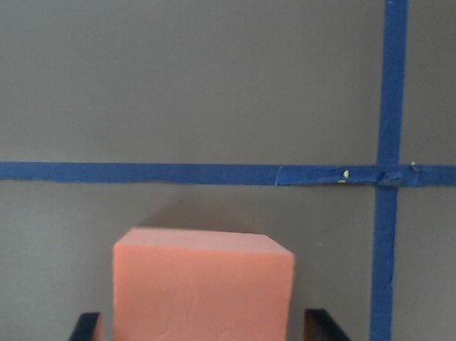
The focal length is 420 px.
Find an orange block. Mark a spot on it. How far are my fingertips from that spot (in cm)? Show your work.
Where the fingertips would meet: at (201, 328), depth ≈ 16.0 cm
Orange block: at (201, 295), depth ≈ 13.7 cm
Ahead = object depth - fingertip depth = 13.7 - 16.0 = -2.3 cm
Right of the fingertips ≈ -0.2 cm
Down from the fingertips ≈ -1.9 cm
Straight-line distance = √(ahead² + right² + down²) = √((-2.3)² + (-0.2)² + (-1.9)²) = 3.0 cm
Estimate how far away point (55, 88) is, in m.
0.20
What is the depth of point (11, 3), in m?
0.20
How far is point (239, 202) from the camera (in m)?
0.20
